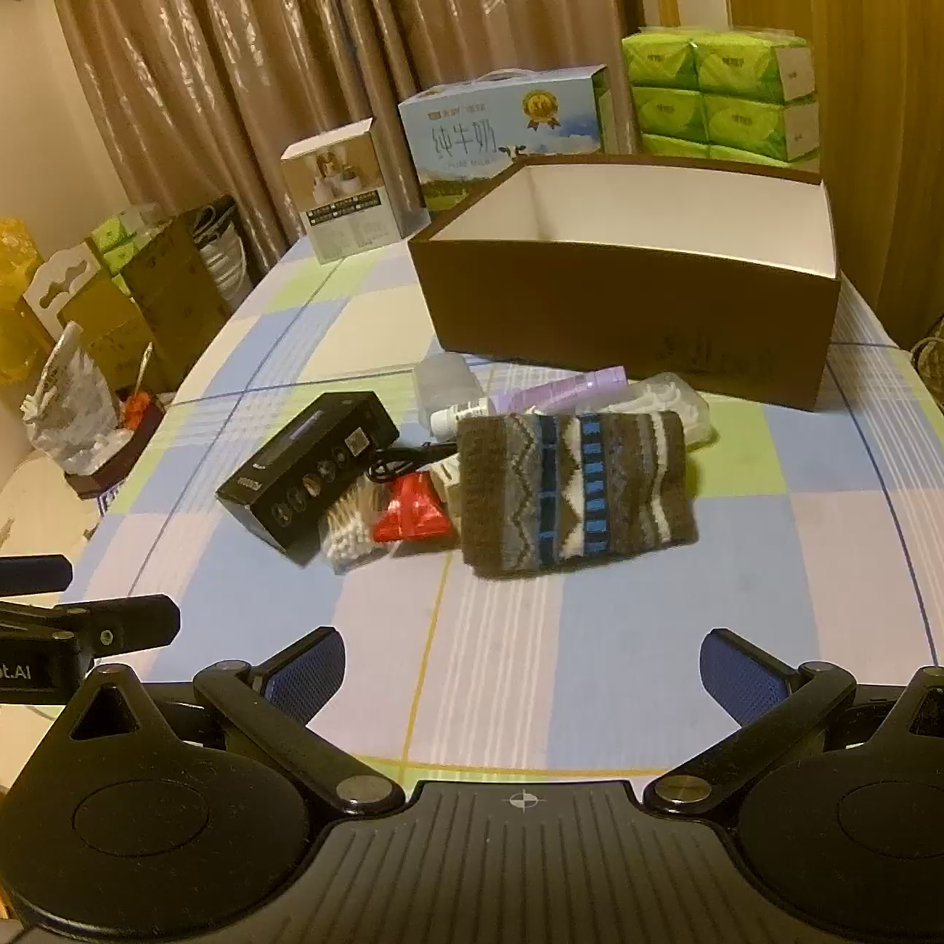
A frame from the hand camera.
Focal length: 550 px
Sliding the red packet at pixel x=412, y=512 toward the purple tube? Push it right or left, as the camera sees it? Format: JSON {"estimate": "right"}
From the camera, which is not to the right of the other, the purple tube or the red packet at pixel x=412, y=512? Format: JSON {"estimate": "the red packet"}
